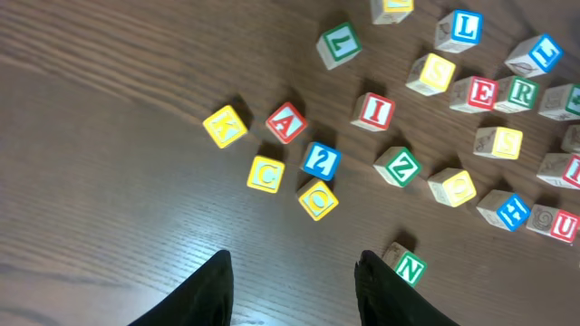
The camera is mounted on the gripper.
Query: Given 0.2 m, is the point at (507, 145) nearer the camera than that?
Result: no
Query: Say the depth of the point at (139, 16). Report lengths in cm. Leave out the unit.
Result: 28.7
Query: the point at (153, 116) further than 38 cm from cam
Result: no
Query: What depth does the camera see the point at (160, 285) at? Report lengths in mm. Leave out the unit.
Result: 305
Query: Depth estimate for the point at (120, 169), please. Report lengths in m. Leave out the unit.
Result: 0.293
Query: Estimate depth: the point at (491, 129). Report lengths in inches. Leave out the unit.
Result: 12.2
